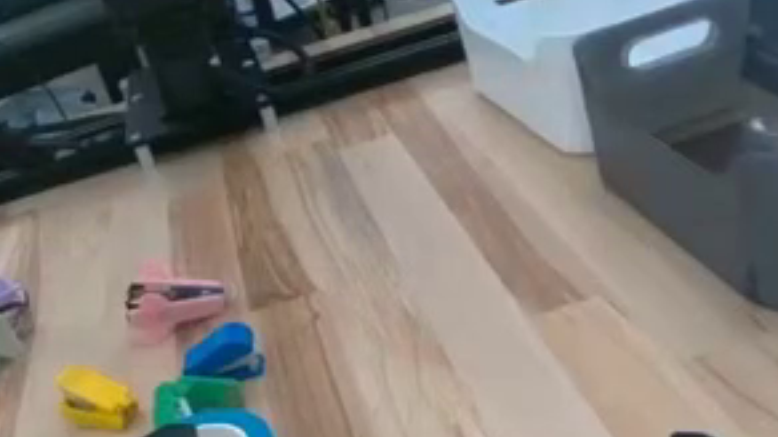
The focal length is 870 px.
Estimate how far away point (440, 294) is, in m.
0.458
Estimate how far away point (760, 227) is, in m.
0.363
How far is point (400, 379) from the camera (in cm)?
40.6
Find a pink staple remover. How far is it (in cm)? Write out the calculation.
Location: (171, 302)
Endpoints: (129, 315), (201, 280)
Span in the image = √((201 - 129)² + (315 - 280)²) = 80 px
Real span ≈ 4.5 cm
Distance = focal length × real span / span in the image = 870 × 4.5 / 80 = 48.9 cm
